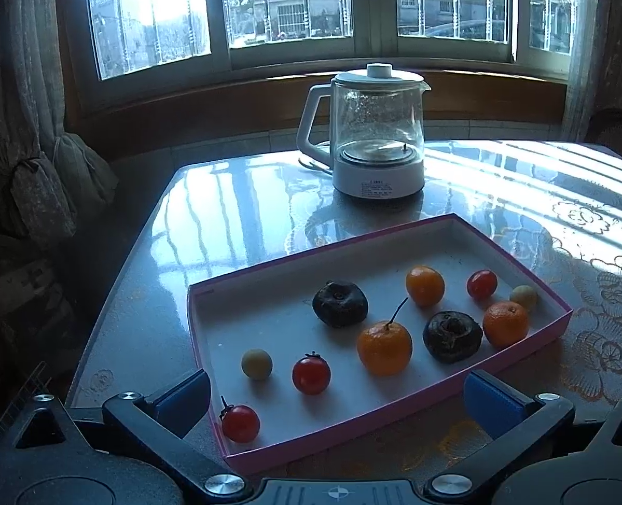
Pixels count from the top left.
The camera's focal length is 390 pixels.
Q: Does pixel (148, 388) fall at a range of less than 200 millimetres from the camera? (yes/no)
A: no
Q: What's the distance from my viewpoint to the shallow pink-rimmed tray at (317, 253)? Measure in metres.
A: around 0.386 metres
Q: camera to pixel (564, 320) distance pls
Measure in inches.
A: around 10.8 inches
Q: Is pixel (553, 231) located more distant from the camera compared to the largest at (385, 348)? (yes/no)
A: yes
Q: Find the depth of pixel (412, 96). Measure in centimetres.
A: around 46.8 centimetres
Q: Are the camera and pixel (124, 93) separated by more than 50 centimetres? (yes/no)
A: yes
